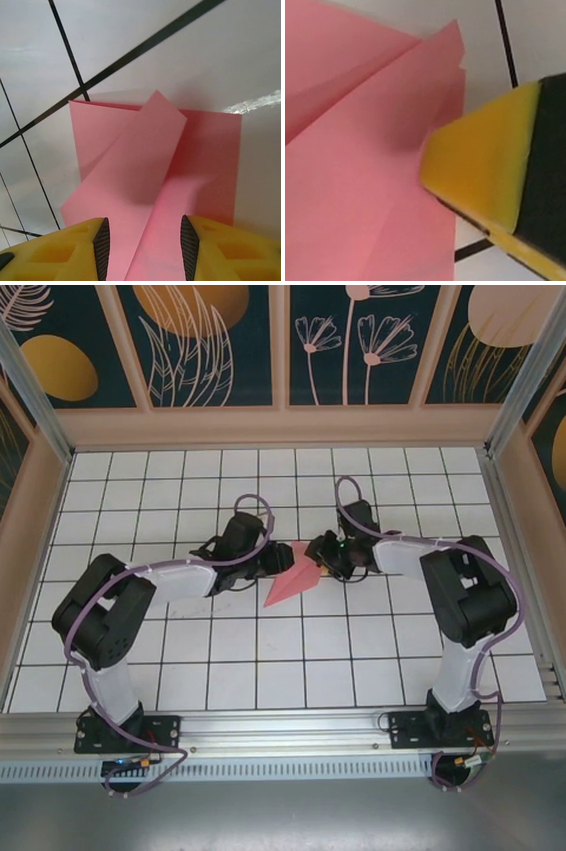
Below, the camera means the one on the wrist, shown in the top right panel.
How far does the spot at (398, 131) lie from the point of view of this shot (inches)? Reply in plain English. The depth is 7.0 in.
I'm wondering how far the spot at (398, 131) is from the paper at (322, 182). Report lengths in inches. Reply in plain English. approx 1.3 in
The paper at (322, 182) — depth (inches)? Reply in plain English. Its depth is about 6.2 in.
Kindly provide the distance between the spot at (405, 62) and the spot at (382, 273). Report lengths in inches. Reply in plain English. Close to 2.8 in.
Compute the depth of the spot at (382, 273) in camera coordinates. Report lengths in inches. Reply in plain English. 6.6 in or so.
What distance separates the spot at (461, 97) from the camera (inches)? Reply in plain English. Approximately 7.9 in.
